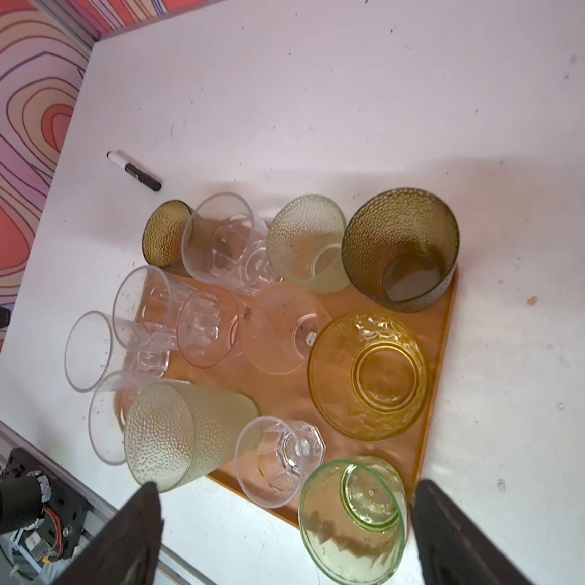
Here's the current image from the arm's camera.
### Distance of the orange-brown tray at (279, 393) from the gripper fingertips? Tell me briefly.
About 264 mm straight-line.

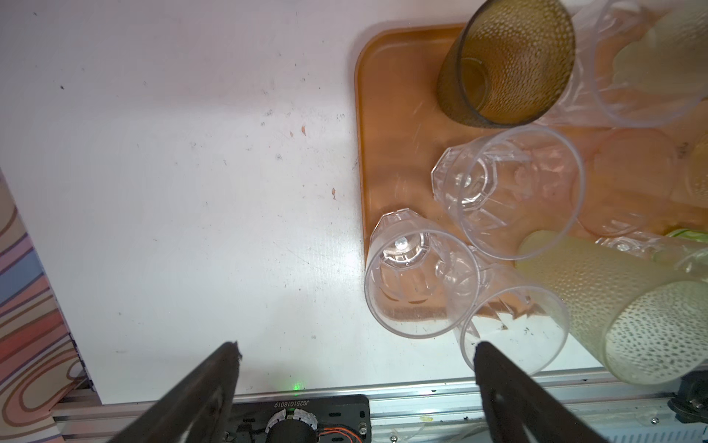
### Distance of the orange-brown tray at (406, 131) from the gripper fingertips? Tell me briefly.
About 198 mm straight-line.

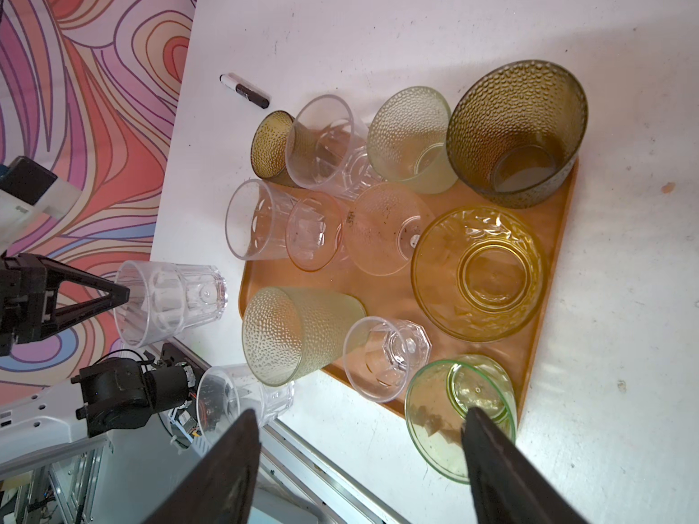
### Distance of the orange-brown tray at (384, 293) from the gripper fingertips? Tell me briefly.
About 238 mm straight-line.

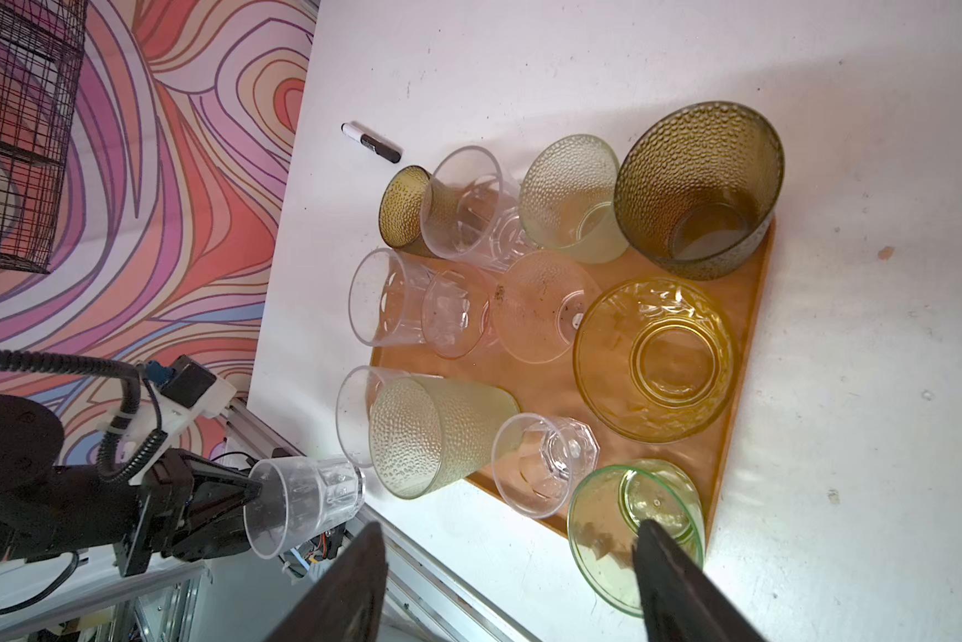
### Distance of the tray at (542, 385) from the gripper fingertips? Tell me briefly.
About 238 mm straight-line.

